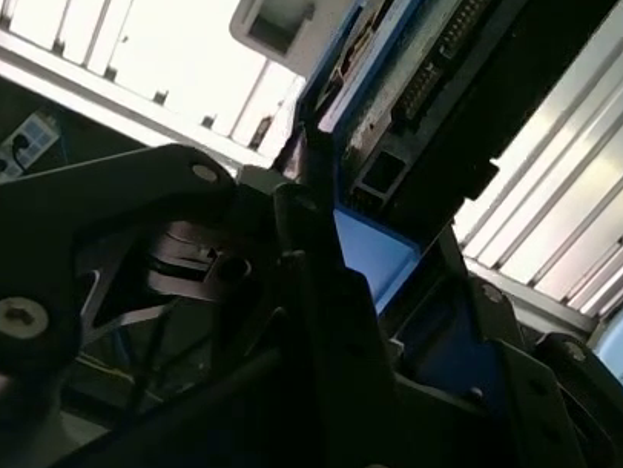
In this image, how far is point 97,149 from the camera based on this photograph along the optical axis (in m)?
1.378

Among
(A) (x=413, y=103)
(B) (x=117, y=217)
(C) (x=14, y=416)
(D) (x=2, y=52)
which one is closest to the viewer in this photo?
(C) (x=14, y=416)

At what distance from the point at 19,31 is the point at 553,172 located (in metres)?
0.424

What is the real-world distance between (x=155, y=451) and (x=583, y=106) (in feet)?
1.549

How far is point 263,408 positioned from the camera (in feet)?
0.249

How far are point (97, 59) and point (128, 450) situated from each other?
0.441 metres

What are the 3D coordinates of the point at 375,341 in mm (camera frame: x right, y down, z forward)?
(9, 15, 85)

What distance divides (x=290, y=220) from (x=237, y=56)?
1.221 ft

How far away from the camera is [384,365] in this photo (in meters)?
0.081

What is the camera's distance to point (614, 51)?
439mm

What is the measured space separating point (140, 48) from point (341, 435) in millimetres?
434

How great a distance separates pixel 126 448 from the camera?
6.4cm

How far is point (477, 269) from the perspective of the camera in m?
0.541

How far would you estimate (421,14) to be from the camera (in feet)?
0.430

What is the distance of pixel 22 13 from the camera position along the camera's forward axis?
43.7 cm

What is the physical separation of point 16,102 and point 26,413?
56.57 inches

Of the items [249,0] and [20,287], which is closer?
[20,287]

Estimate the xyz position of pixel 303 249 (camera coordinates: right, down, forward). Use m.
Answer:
(-0.001, 0.002, 0.098)

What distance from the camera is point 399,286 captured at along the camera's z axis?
5.15 inches

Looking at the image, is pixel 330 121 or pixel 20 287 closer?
pixel 20 287

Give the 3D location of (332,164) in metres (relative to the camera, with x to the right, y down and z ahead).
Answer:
(0.005, -0.015, 0.134)

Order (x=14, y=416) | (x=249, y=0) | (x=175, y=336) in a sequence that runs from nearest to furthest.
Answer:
(x=14, y=416) → (x=249, y=0) → (x=175, y=336)

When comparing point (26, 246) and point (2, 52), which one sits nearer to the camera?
point (26, 246)
